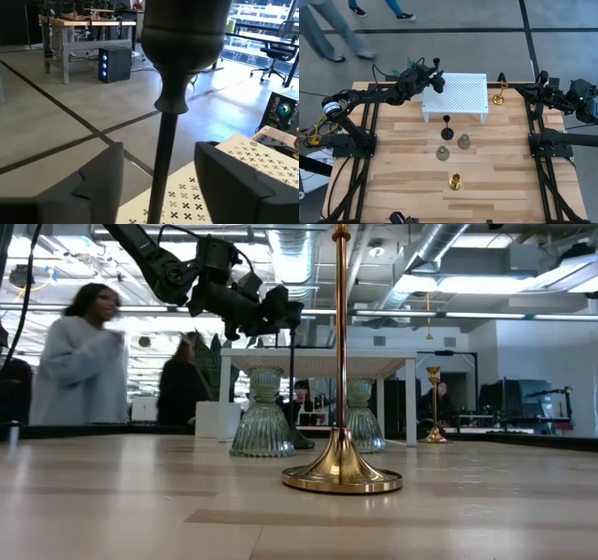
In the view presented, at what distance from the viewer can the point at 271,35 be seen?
14.230 ft

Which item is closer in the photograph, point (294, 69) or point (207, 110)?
point (207, 110)

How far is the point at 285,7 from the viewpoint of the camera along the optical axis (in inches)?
164.18

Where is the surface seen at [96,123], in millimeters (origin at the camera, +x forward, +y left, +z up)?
(2392, 557, -116)

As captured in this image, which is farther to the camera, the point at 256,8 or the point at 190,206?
the point at 256,8

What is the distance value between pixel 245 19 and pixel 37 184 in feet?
15.718

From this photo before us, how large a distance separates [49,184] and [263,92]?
3.552 metres

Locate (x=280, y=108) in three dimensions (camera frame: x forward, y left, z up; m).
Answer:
(2.225, -1.247, 0.036)

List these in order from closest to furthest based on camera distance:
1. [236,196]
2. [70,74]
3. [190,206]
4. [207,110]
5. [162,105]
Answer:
[236,196] < [162,105] < [190,206] < [207,110] < [70,74]

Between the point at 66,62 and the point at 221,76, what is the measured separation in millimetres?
2855

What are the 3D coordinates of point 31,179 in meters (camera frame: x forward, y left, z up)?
(1.545, 0.825, -0.470)

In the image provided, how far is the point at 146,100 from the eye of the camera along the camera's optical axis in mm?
3086

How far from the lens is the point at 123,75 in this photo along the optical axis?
373.2 cm

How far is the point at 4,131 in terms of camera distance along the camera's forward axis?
2.030 metres

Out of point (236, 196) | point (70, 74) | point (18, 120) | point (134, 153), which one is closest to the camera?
point (236, 196)

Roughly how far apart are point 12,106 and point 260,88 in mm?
3804

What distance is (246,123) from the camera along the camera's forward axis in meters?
2.743

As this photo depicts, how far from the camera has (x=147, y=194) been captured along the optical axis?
0.697ft

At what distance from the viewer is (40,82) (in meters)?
3.284

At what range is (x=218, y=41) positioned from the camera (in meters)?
0.082

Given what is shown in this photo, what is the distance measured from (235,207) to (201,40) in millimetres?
55

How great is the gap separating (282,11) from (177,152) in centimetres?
374.5

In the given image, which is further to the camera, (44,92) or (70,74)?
(70,74)
